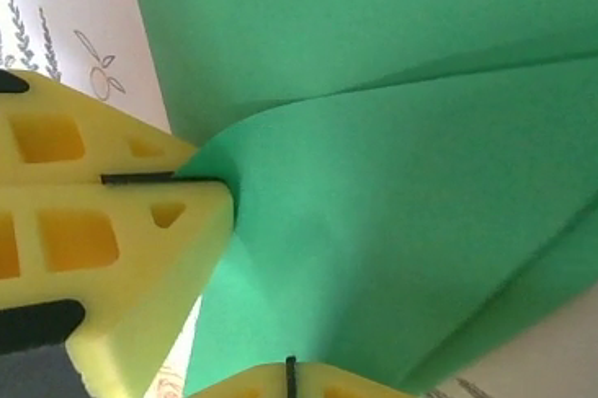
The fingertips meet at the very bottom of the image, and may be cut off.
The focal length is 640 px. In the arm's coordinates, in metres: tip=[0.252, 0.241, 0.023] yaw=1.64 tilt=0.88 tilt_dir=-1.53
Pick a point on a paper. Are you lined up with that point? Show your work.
Paper: pixel (459, 4)
Where the gripper would land if lowered vertically: (327, 369)
Gap right in the picture ≈ 0.014 m
Gap up in the picture ≈ 0.057 m
Picture right, in the arm's axes = (cos(yaw), sin(yaw)) = (cos(1.64), sin(1.64)) = (-0.069, 0.998)
Picture up, in the arm's axes = (-sin(yaw), cos(yaw)) = (-0.998, -0.069)
Move = gap right * picture right + gap up * picture up = 0.014 * (-0.069, 0.998) + 0.057 * (-0.998, -0.069) = (-0.058, 0.010) m
Target = tip + move = (0.252, 0.241) + (-0.058, 0.010) = (0.194, 0.251) m
Length of the move = sqrt((-0.058)^2 + 0.010^2) = 0.059 m
Lined up (within 0.02 m)? 0.059 >= 0.02, so no
